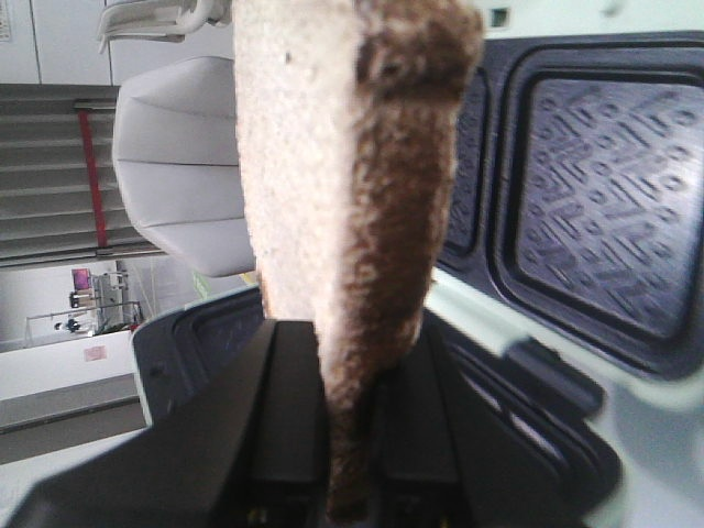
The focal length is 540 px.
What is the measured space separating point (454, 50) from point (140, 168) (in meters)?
1.277

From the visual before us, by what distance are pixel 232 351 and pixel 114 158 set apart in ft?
3.384

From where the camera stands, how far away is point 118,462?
0.068 metres

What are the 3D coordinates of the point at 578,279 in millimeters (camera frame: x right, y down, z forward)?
(109, 20, 263)

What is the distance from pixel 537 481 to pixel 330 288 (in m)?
0.039

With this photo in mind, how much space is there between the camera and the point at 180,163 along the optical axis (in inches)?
49.29

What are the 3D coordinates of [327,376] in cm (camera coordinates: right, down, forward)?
(-0.4, 2.4, 9.3)

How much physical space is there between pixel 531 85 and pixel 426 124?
230mm

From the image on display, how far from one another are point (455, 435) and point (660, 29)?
0.201 m

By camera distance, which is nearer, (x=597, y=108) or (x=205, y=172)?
(x=597, y=108)

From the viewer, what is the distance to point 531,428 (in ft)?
0.764

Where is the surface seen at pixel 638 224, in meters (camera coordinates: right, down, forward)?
(0.122, -0.006, 0.232)

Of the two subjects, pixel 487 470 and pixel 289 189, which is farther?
pixel 289 189

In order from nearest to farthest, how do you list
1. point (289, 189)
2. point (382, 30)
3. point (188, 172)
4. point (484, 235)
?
point (382, 30) < point (289, 189) < point (484, 235) < point (188, 172)

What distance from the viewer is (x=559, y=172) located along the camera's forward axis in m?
0.268

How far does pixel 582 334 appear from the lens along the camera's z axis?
0.260 m

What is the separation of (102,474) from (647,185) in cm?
22.9

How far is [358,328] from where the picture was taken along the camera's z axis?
86 millimetres

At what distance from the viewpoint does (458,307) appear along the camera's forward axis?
0.320m

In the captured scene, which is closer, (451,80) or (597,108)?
(451,80)

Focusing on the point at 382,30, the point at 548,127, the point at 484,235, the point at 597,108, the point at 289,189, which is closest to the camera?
the point at 382,30

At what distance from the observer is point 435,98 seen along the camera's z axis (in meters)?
0.068

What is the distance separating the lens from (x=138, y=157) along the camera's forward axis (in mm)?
1228
